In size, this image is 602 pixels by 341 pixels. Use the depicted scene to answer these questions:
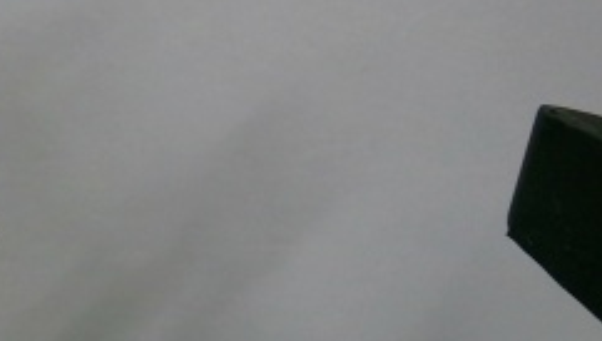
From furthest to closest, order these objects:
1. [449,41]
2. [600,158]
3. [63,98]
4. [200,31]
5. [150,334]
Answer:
[449,41]
[200,31]
[63,98]
[150,334]
[600,158]

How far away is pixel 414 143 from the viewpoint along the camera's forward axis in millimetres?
199

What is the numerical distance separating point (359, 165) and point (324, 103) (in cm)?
2.6

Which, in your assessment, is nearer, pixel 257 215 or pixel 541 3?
pixel 257 215

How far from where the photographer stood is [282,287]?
167mm

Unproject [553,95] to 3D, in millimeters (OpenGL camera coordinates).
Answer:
(94, 28, -222)

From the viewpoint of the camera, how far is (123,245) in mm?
158

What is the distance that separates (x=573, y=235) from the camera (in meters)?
0.09

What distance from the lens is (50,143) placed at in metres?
0.17

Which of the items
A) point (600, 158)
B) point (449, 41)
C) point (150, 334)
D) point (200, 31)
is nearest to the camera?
point (600, 158)

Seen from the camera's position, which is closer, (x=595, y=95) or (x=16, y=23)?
(x=16, y=23)

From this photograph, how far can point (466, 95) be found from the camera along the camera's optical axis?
21.2 centimetres

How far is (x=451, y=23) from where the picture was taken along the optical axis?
225 millimetres

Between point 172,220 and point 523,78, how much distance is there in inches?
5.72

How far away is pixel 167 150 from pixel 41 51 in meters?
0.06

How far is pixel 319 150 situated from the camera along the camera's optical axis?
189mm

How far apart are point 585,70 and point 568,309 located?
0.321 feet

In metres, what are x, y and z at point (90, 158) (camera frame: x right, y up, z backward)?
(-0.068, 0.004, -0.166)

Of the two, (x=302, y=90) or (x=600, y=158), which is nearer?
(x=600, y=158)

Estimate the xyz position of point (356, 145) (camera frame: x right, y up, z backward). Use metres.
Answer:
(0.019, 0.009, -0.193)

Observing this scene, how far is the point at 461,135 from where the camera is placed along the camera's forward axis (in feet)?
0.67

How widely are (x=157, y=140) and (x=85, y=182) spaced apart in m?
0.03

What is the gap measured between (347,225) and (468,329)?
4.8 centimetres
